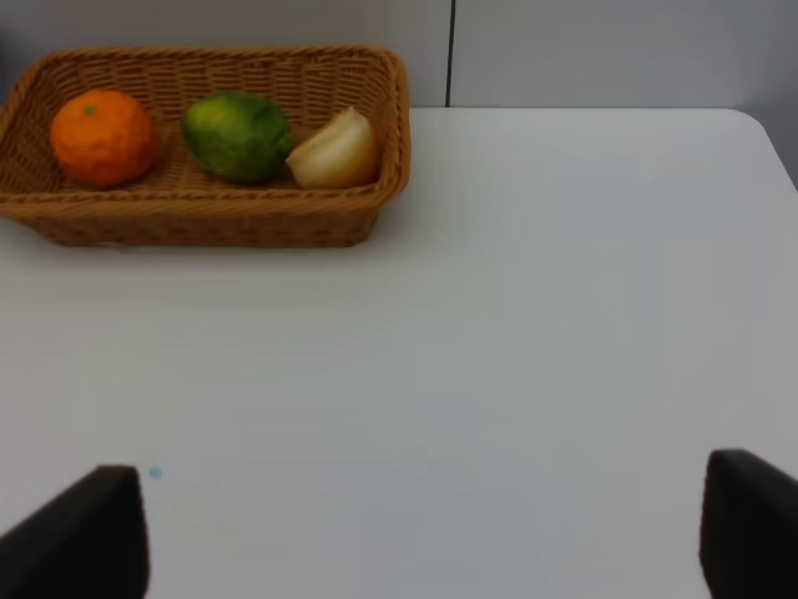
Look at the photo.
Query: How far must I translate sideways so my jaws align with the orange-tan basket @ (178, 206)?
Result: The lateral shift required before the jaws line up with the orange-tan basket @ (178, 206) is 14.3 centimeters to the left.
